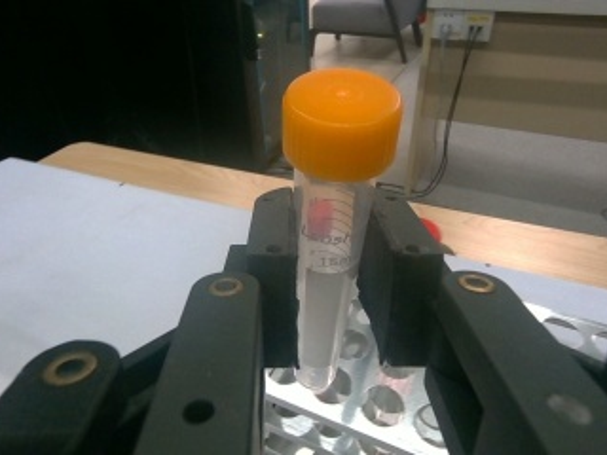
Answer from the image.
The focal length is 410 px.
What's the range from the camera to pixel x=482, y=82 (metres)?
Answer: ~1.31 m
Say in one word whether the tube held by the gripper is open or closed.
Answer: Closed
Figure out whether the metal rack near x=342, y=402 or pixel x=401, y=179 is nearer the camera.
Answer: the metal rack near x=342, y=402
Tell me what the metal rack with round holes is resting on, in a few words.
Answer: On the table
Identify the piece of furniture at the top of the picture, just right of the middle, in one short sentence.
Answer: It is a grey chair.
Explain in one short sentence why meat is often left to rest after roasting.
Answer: Resting lets the juices redistribute so the meat stays moist when cut.
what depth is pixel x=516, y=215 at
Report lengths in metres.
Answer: ~1.58 m
